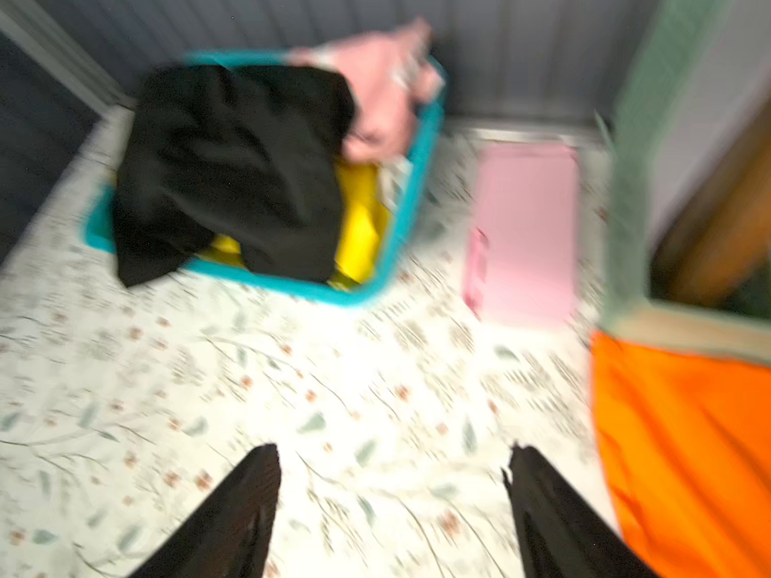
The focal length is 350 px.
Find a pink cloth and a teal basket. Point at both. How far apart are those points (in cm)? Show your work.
Pink cloth: at (393, 80), depth ~ 28.7 cm
Teal basket: at (310, 290), depth ~ 28.6 cm
Difference across the image ~ 17.6 cm
Depth difference = 28.7 - 28.6 = 0.1 cm
Total distance = sqrt(difference across the image**2 + depth difference**2) = sqrt(17.6**2 + 0.1**2) = 17.6 cm
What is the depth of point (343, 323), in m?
0.386
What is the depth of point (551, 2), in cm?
30.9
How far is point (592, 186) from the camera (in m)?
0.388
